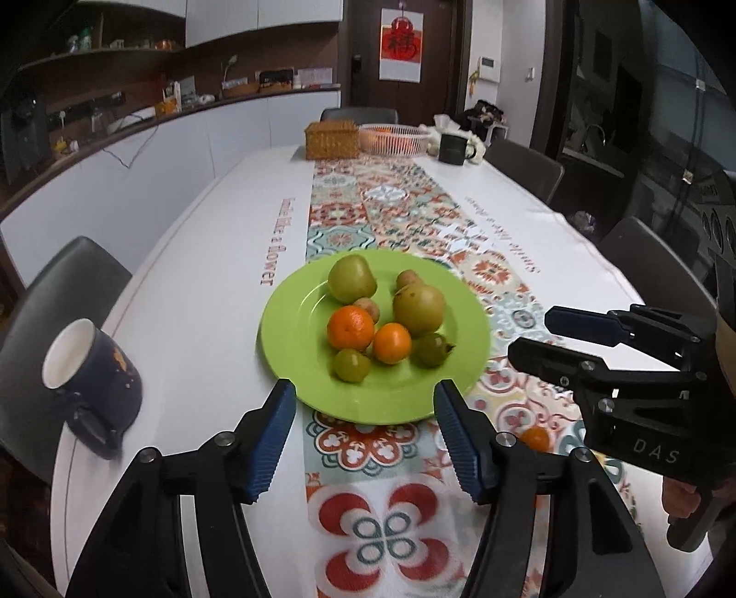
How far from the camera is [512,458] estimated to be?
0.066 metres

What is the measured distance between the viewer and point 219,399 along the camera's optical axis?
21.6 cm

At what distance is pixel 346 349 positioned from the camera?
0.221 m

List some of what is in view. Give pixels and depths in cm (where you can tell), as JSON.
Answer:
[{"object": "dark blue mug", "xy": [94, 368]}, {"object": "table", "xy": [193, 294], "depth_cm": 31.1}, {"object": "black mug", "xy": [453, 147], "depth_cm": 72.0}, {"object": "green plate", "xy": [294, 331], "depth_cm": 25.6}, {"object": "patterned runner", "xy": [391, 212], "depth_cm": 47.1}, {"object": "white wire basket", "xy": [393, 137]}]

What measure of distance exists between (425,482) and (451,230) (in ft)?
1.235

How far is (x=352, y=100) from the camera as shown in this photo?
1.747 m

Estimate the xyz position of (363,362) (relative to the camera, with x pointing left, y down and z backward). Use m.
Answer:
(0.001, 0.038, -0.218)

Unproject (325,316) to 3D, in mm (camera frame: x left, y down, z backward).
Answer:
(39, 4, -280)

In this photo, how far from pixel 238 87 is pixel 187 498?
2.079 m

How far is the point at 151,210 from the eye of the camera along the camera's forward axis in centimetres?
91.6

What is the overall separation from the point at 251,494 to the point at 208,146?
200.2cm

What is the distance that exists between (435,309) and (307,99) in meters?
1.792

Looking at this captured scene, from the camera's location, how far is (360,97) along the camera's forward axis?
1.731 metres

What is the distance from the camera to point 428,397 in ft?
0.682

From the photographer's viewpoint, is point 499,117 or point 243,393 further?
point 499,117

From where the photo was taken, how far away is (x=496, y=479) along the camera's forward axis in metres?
0.064

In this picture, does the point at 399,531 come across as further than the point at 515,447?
Yes

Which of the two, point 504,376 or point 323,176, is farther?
point 323,176
